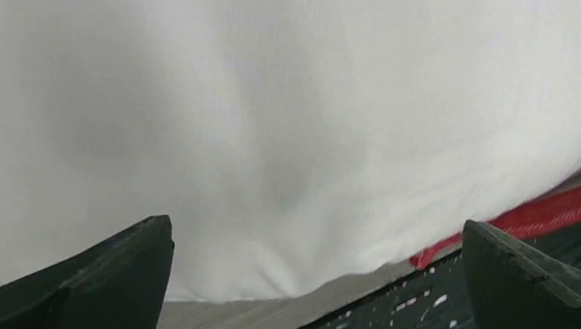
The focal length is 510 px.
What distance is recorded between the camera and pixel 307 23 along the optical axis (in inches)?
6.61

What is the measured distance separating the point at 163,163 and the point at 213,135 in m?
0.021

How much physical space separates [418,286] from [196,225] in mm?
283

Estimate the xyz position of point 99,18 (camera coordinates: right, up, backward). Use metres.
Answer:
(-0.059, 0.045, -0.163)

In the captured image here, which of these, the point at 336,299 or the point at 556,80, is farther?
the point at 336,299

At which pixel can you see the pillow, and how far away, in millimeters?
(238, 57), 172 millimeters

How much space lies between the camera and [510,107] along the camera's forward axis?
20.7 centimetres

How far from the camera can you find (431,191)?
21.6 centimetres

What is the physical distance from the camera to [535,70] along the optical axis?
0.667 feet

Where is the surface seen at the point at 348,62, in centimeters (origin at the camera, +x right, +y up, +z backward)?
(2.0, 3.5, -17.6)

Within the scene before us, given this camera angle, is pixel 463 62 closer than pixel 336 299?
Yes

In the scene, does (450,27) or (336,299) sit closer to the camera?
(450,27)

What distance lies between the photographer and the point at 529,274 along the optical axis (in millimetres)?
98

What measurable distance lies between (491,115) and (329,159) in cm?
7.1

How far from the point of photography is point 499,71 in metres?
0.197

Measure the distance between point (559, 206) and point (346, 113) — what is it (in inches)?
6.18

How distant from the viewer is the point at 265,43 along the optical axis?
0.170 m

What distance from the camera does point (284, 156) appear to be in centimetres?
19.0
